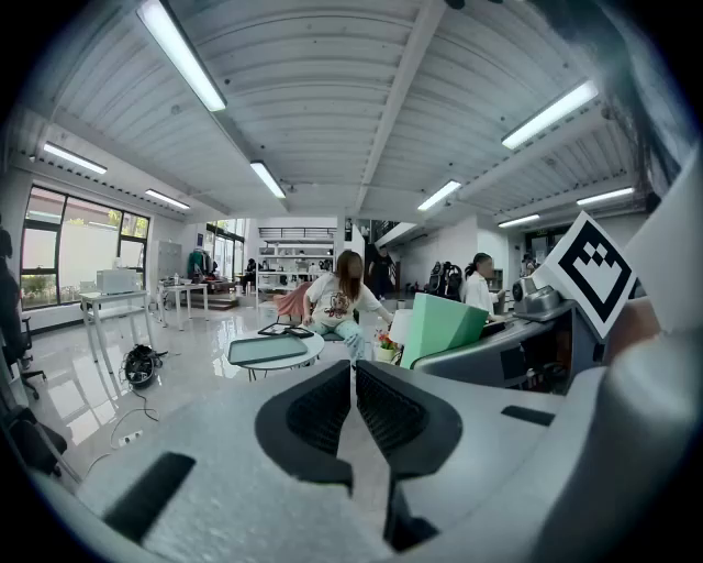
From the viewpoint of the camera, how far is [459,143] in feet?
5.400

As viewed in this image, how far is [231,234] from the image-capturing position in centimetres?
505.0

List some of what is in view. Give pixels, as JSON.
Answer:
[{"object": "green cup", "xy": [442, 329]}]

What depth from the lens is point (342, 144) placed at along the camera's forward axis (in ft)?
6.490

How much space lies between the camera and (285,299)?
8.671 feet

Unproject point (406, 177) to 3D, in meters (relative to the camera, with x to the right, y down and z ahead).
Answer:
(1.029, -1.924, 2.729)

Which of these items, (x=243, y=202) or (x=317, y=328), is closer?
(x=317, y=328)

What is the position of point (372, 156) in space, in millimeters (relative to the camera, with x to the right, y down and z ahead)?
(305, -1789, 2063)

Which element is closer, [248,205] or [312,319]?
[312,319]

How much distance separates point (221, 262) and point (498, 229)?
9.076 m

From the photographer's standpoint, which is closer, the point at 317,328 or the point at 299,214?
the point at 317,328

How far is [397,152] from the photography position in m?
2.068

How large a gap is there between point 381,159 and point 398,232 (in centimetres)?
329.3

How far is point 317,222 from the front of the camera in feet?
16.954

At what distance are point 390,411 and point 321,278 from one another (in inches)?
59.03

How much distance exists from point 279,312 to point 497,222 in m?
6.008

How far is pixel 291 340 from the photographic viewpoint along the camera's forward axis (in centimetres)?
80.7

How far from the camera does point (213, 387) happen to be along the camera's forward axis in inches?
43.36
